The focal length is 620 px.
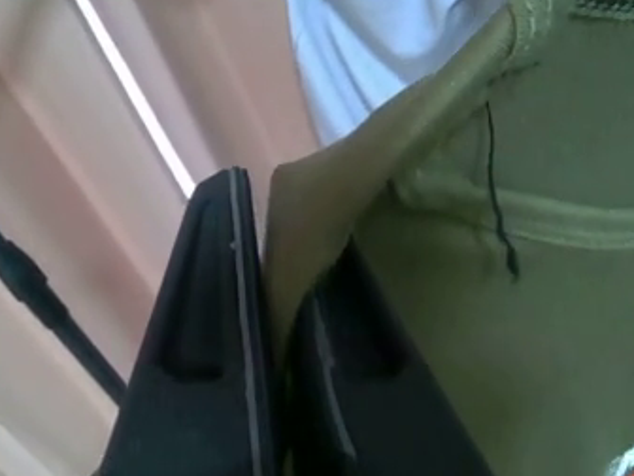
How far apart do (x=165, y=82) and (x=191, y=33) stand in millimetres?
66

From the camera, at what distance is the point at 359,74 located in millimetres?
678

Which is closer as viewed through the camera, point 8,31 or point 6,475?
point 8,31

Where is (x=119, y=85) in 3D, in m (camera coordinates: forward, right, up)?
(0.696, -0.234, 0.180)

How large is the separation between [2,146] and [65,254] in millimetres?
169

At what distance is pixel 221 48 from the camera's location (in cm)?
69.2

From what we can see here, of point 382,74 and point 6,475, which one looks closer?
point 382,74

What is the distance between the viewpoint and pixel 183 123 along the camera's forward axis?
738 mm

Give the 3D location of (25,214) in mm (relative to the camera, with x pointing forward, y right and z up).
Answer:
(712, -361, 29)

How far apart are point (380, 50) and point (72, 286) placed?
1.618ft

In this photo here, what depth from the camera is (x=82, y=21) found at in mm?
639

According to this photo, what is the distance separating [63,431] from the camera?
0.93 metres

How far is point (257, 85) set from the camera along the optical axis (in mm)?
743

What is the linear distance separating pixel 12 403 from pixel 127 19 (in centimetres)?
59.8

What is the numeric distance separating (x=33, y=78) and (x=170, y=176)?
216 millimetres

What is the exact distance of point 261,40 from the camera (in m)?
0.72

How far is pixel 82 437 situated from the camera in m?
0.95

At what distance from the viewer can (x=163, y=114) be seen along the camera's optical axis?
0.73 m

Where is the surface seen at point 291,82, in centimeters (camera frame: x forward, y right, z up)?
(76.9, -3.5, 19.4)

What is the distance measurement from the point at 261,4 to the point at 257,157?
18.9 centimetres
